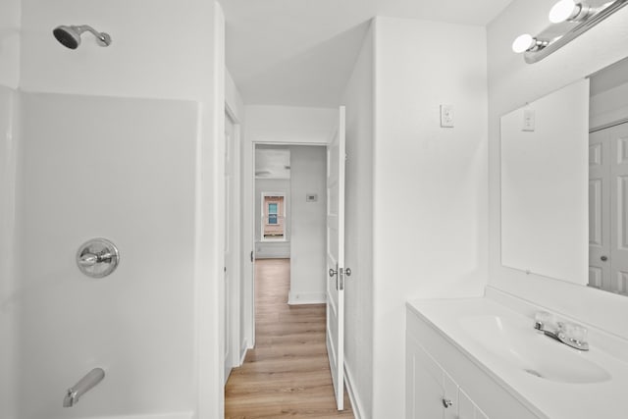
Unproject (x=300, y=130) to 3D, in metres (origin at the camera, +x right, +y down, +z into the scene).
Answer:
(-0.13, -0.81, 2.61)

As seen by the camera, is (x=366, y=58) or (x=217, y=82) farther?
(x=366, y=58)

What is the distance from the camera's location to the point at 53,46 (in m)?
1.14

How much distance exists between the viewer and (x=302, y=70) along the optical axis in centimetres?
192

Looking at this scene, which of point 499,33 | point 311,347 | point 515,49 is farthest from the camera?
point 311,347

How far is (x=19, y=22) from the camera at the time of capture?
113 centimetres

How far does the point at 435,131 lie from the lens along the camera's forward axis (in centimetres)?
137

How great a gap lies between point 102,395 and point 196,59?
1.57 meters

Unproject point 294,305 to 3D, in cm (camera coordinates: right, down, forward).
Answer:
(-26, 133, 355)

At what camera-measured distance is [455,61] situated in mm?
1390

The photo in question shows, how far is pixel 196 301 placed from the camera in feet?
3.94

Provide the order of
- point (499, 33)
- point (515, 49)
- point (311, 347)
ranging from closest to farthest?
point (515, 49) → point (499, 33) → point (311, 347)

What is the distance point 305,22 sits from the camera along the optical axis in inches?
55.1

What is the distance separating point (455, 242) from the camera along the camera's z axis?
4.56 feet

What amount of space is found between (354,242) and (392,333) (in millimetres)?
653

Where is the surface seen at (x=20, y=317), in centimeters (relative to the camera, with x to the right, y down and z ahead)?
(-126, 46, 110)

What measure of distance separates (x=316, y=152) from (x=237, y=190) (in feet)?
6.03

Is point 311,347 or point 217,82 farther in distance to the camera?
point 311,347

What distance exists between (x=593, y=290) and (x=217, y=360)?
1577mm

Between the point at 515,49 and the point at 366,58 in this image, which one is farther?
the point at 366,58

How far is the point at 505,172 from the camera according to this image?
1.29 metres

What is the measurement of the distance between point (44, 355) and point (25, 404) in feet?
0.70

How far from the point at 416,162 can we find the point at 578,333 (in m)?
0.91
